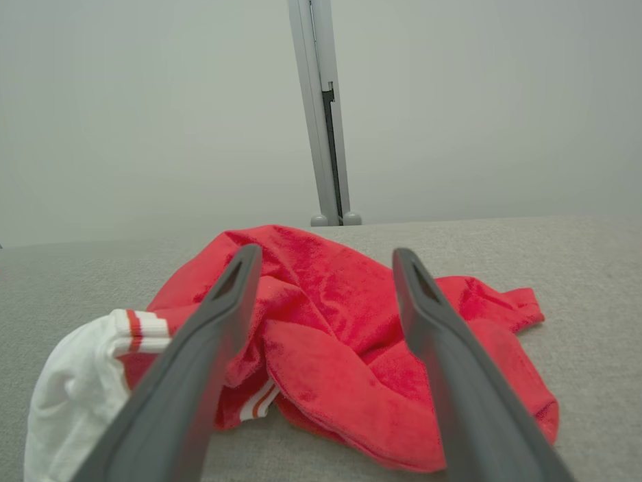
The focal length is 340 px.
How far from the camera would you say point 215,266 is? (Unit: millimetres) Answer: 193 mm
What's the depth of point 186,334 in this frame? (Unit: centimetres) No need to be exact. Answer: 7 cm
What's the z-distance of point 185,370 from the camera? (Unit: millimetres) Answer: 66 mm
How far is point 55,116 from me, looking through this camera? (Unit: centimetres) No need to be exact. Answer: 71 cm
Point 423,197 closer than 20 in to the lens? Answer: no
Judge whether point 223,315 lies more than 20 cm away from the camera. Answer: no
